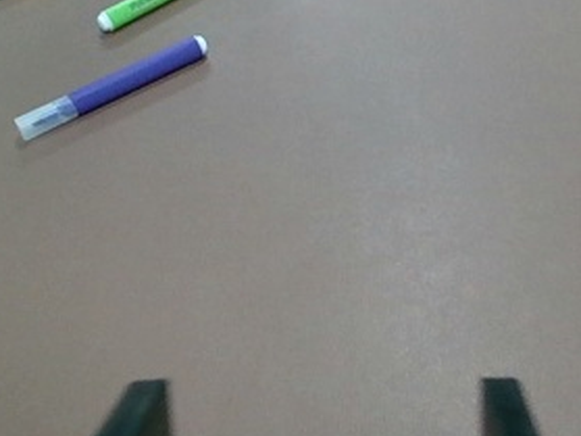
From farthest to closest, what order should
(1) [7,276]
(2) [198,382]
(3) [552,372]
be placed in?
1. (1) [7,276]
2. (2) [198,382]
3. (3) [552,372]

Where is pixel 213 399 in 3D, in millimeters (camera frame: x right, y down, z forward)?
(-32, 76, 359)

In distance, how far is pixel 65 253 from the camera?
437 millimetres

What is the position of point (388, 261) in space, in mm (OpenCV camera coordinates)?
(48, 21, 396)

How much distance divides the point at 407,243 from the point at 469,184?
5.2cm

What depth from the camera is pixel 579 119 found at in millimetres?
445

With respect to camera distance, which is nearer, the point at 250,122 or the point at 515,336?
the point at 515,336

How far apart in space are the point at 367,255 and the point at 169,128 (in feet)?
0.544

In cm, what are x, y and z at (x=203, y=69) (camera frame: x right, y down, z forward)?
(-5.8, -9.9, 54.1)

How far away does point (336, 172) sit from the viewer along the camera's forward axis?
1.468ft

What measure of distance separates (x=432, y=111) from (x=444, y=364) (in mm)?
175

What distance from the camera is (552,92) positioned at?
0.466 metres

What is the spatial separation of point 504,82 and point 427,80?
0.157 ft

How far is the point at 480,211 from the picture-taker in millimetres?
409

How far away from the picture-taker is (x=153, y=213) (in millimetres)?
448

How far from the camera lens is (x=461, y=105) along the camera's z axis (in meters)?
0.472

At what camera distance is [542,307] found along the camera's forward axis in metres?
0.361

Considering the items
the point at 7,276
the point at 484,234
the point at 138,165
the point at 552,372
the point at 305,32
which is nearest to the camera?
the point at 552,372

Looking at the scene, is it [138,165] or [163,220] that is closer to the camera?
[163,220]

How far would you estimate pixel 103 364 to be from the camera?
0.382 meters

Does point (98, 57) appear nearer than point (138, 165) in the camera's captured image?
No

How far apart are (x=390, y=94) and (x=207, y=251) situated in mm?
154

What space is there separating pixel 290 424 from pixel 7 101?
32.1cm
